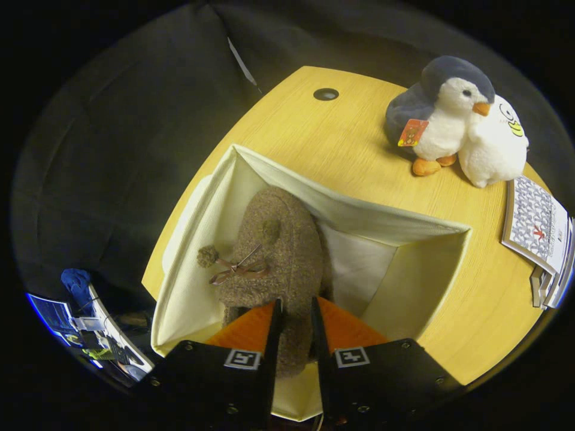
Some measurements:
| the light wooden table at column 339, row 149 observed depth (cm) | 30.8 |
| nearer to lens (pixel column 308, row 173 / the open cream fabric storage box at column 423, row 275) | open cream fabric storage box at column 423, row 275 |
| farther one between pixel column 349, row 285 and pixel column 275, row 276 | pixel column 349, row 285 |
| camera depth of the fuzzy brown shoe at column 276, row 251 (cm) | 15.1 |
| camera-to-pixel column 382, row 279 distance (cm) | 23.4 |
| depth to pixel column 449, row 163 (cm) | 23.3 |
